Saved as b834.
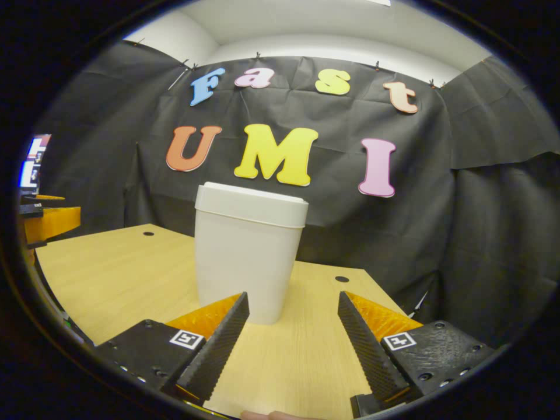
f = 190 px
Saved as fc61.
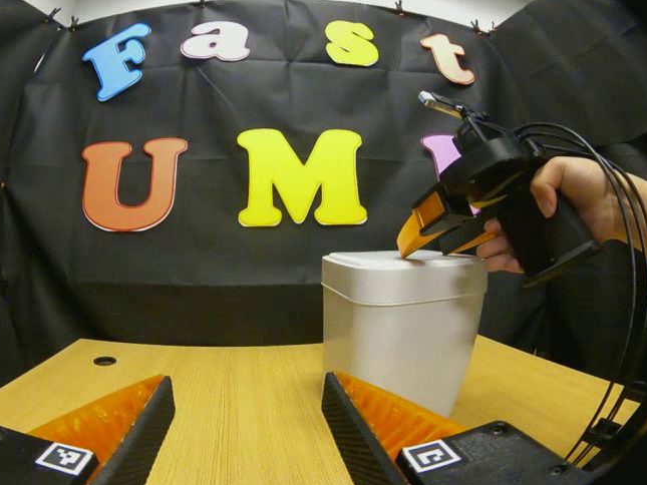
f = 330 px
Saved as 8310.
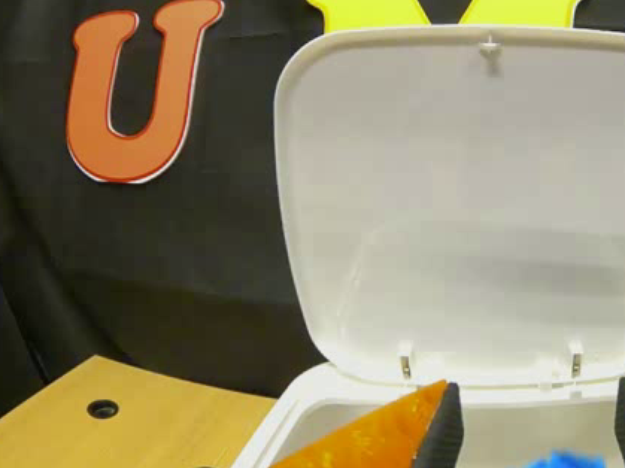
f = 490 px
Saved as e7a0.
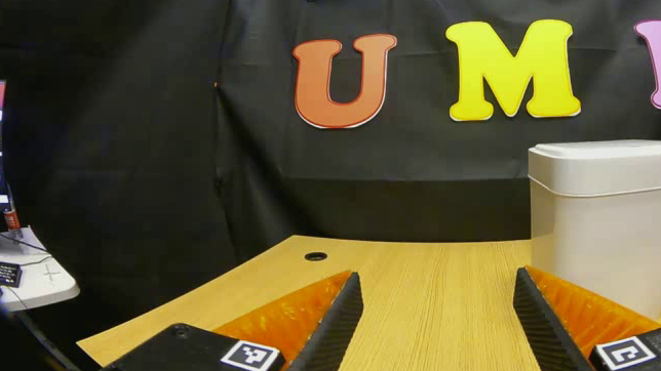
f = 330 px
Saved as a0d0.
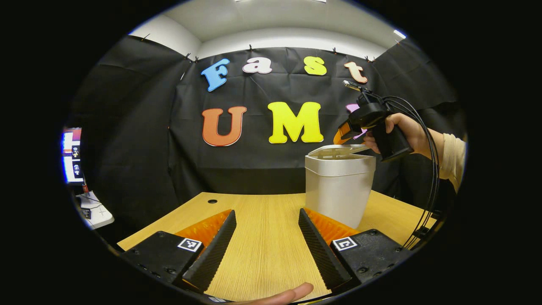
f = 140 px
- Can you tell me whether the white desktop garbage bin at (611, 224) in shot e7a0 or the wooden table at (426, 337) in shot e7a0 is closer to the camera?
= white desktop garbage bin
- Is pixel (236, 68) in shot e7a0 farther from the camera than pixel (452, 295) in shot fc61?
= Yes.
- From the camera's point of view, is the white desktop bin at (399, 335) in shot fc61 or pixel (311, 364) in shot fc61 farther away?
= pixel (311, 364) in shot fc61
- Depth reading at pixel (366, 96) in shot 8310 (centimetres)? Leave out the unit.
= 18.8
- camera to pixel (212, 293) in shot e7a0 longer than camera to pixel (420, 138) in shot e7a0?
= No.
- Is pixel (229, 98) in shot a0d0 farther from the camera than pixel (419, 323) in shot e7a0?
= Yes.
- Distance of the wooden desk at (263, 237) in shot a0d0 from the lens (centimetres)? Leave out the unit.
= 33.9
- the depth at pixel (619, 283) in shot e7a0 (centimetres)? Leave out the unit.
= 24.6
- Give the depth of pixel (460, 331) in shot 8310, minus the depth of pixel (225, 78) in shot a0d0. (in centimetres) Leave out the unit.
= -57.8
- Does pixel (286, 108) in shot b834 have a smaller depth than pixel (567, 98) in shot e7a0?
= No.
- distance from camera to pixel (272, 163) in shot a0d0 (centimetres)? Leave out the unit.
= 77.9
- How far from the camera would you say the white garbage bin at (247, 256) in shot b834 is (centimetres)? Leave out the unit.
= 30.2
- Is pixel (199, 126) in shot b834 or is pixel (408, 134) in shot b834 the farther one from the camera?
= pixel (199, 126) in shot b834
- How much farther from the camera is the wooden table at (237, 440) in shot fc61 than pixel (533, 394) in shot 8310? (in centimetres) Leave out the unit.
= 13.4
